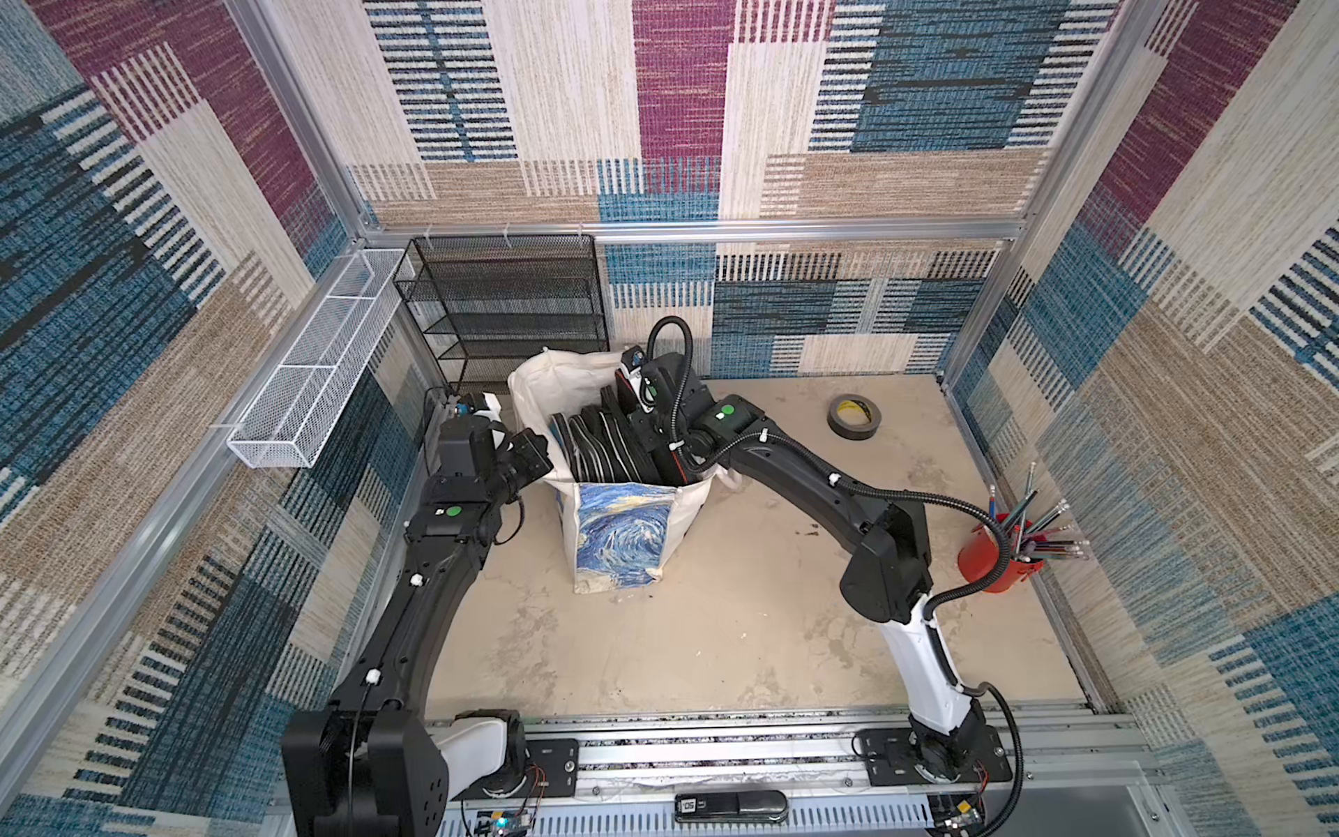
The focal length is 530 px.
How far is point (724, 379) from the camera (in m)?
1.267
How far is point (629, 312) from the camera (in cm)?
113.0
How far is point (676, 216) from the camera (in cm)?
95.7
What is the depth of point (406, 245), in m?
0.920
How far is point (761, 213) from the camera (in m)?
0.954
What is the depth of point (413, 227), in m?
0.949
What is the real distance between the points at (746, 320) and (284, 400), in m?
0.833
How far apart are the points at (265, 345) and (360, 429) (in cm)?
24.4
